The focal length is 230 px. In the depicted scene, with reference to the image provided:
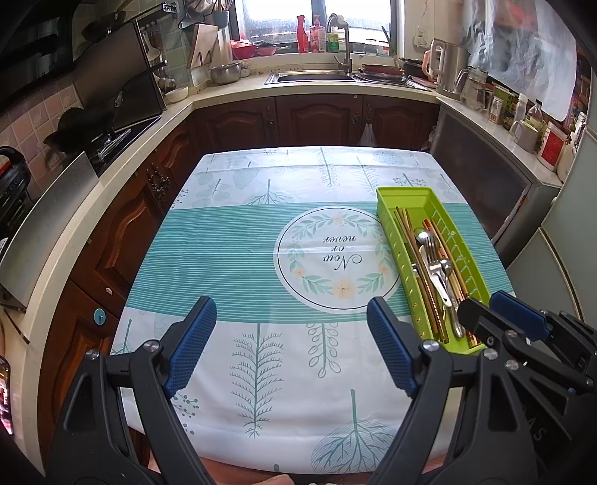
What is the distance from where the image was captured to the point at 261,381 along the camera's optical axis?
225mm

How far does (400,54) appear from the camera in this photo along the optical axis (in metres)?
1.014

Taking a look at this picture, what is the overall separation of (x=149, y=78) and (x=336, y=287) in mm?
932

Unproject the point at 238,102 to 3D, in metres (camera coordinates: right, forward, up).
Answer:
(-0.216, 0.802, 0.535)

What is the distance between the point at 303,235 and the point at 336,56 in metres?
1.242

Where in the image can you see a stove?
(108,141)

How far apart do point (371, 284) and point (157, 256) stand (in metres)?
0.359

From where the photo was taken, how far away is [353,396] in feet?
0.672

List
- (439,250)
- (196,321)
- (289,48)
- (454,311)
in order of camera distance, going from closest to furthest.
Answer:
(196,321) < (454,311) < (439,250) < (289,48)

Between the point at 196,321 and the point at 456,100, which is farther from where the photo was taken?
the point at 456,100

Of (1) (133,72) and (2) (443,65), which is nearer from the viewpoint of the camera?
(1) (133,72)

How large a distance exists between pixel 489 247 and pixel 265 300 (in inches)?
16.66

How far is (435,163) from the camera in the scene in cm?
52.8

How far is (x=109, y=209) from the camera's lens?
1.309 feet

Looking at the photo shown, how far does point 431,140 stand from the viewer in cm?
87.9

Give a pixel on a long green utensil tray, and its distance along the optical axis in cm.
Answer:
[410, 198], 38.4 cm

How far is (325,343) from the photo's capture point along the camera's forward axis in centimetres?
25.4

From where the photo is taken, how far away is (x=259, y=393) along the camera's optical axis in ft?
0.705

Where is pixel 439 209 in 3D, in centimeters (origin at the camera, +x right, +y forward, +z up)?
(25.9, 34.2, 4.4)

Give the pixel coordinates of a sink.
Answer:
(310, 76)
